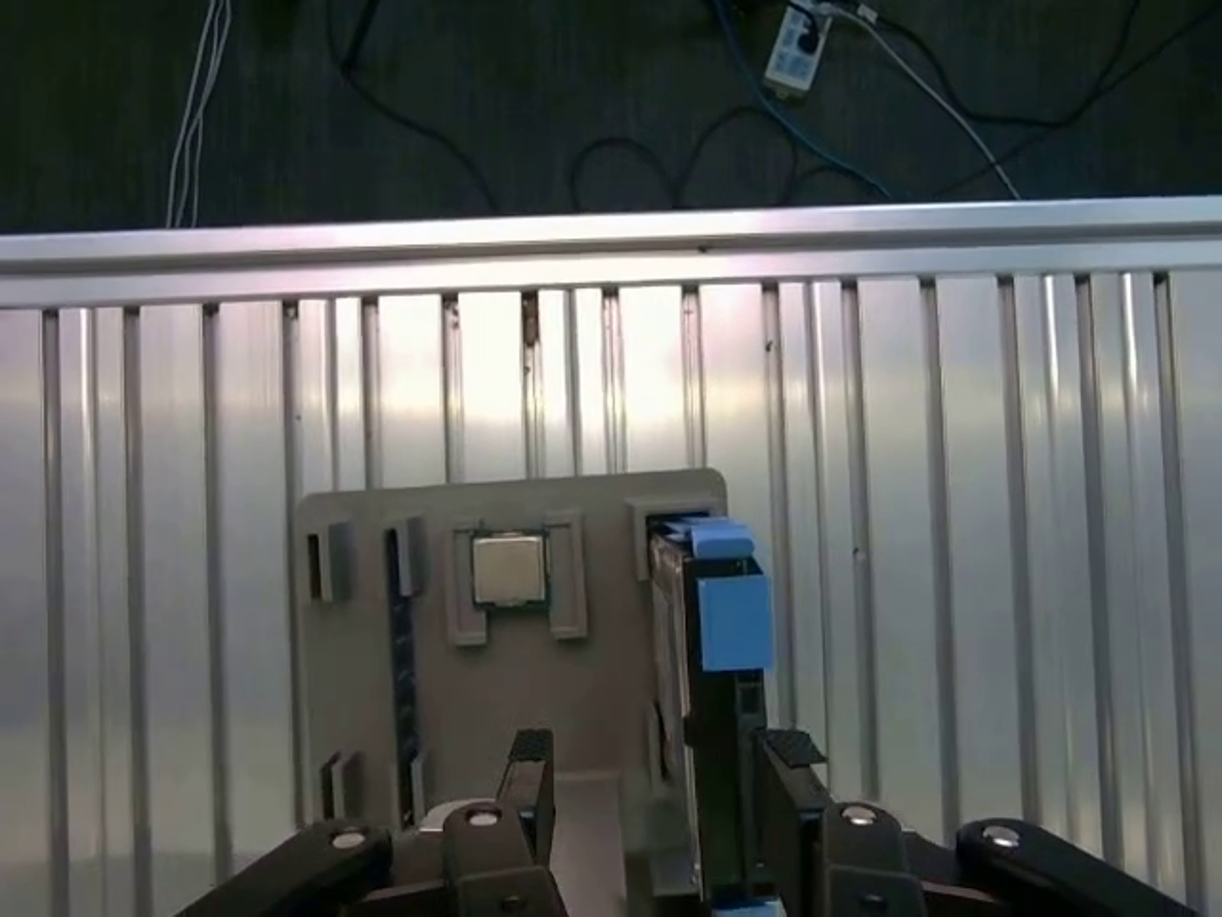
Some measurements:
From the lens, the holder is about 36.4cm away.
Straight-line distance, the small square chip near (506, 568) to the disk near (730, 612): 16.1cm.
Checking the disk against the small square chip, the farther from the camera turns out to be the small square chip.
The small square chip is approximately 3.4cm in width.
